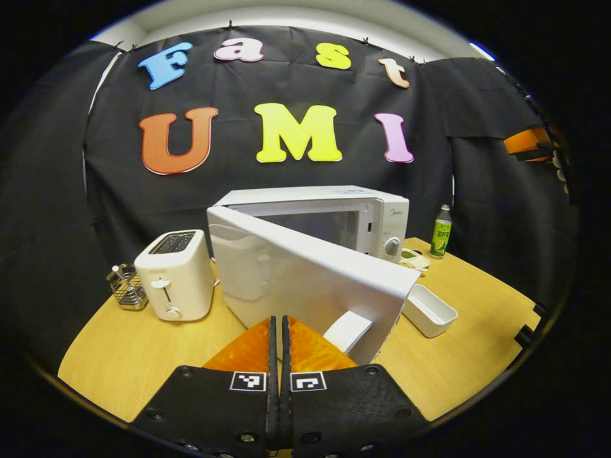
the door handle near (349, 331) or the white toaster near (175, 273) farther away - The white toaster
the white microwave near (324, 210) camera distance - 15.0 inches
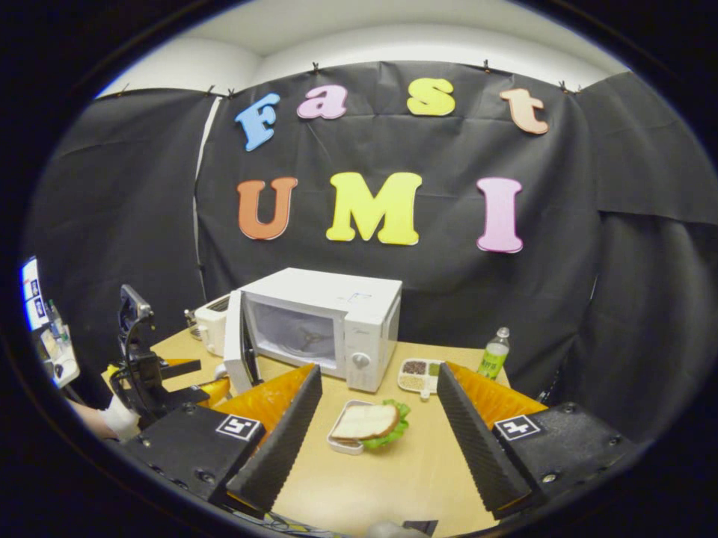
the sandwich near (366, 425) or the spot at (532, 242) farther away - The spot at (532, 242)
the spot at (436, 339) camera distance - 35.0 inches
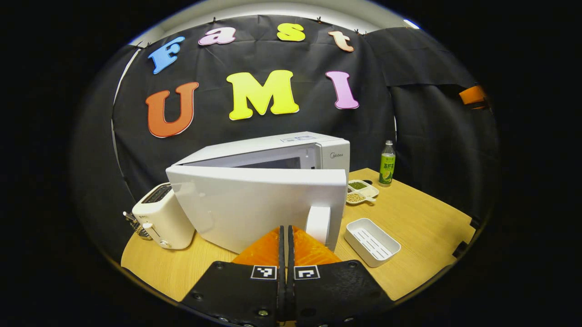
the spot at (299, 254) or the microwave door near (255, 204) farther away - The microwave door near (255, 204)
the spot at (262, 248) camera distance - 3.8 inches
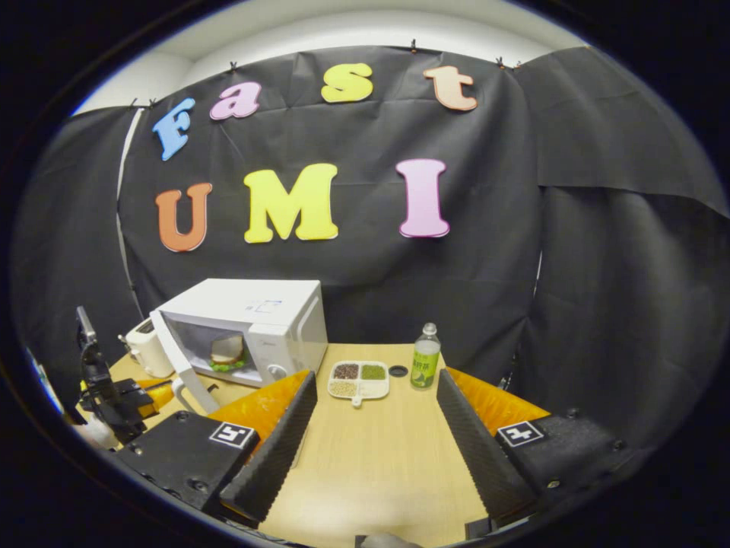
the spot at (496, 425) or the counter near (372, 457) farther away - The counter near (372, 457)
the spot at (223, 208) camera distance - 31.6 inches
